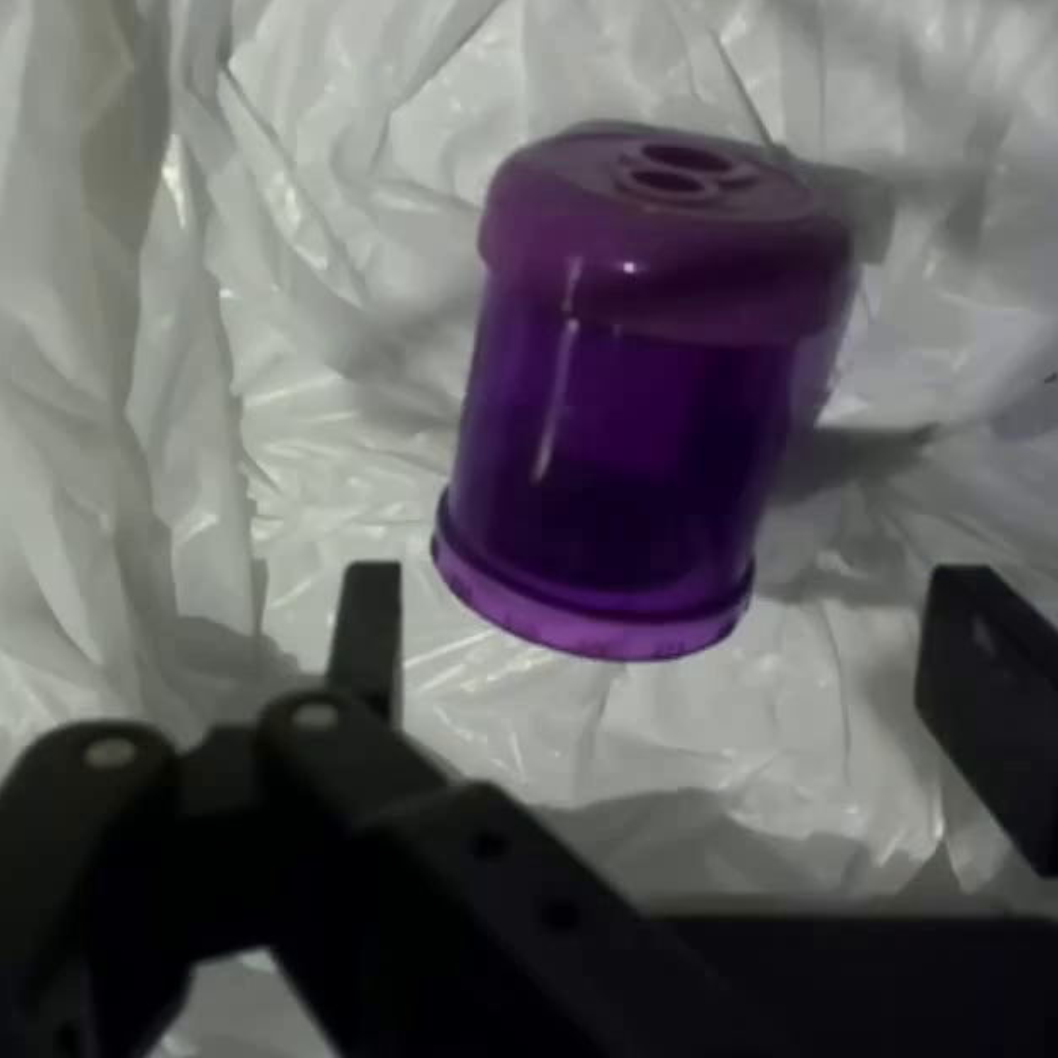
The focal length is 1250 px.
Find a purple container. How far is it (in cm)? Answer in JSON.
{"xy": [663, 245], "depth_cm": 13.7}
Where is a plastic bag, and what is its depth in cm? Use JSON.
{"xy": [119, 84], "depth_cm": 16.5}
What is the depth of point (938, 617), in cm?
15.8
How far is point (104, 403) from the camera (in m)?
0.189
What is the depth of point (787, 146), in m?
0.165
